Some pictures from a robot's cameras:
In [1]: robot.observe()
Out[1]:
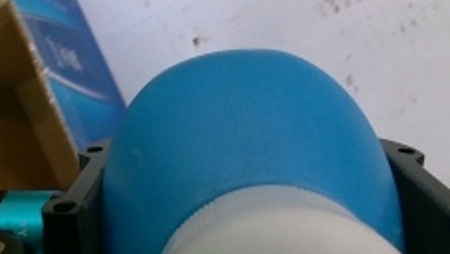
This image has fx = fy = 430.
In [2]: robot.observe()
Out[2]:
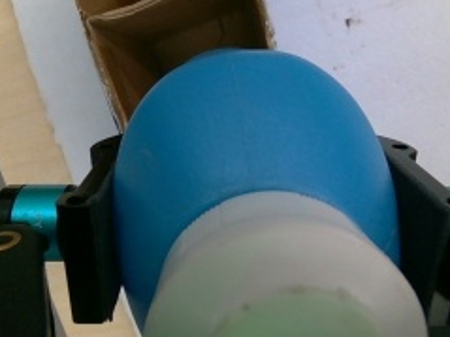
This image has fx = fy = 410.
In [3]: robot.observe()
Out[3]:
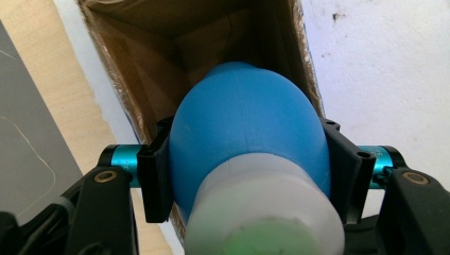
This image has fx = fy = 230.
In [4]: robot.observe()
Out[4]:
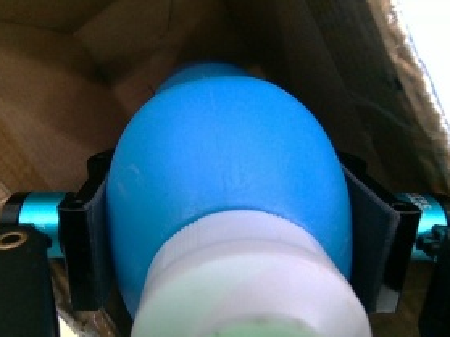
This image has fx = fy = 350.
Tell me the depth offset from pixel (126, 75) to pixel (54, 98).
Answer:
-86mm
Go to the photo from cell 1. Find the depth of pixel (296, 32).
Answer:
405mm
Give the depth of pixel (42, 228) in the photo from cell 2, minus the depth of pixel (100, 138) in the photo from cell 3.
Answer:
-240mm
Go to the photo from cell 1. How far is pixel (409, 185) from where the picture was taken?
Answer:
93mm
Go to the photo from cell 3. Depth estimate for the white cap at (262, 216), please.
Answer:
51mm
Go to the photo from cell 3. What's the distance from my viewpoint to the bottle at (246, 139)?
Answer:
74mm
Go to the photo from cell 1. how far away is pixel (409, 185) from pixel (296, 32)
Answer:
328mm
